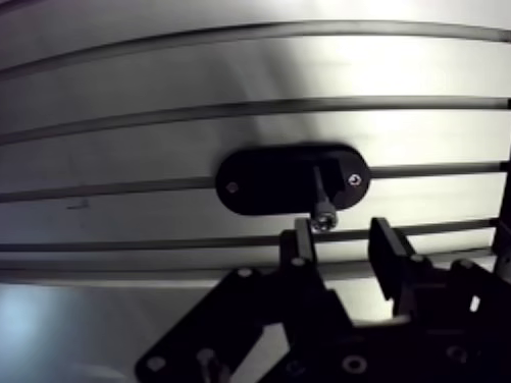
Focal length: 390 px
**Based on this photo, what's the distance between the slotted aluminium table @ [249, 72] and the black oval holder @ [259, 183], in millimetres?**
72 mm.

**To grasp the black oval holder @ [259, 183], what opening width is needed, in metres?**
0.046 m.

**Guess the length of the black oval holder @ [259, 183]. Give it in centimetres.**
10.4 cm.

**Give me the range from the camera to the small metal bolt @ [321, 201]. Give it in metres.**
0.231 m.

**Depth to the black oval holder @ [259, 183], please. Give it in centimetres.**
25.7 cm.

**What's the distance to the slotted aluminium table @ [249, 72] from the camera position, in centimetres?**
23.7 cm.

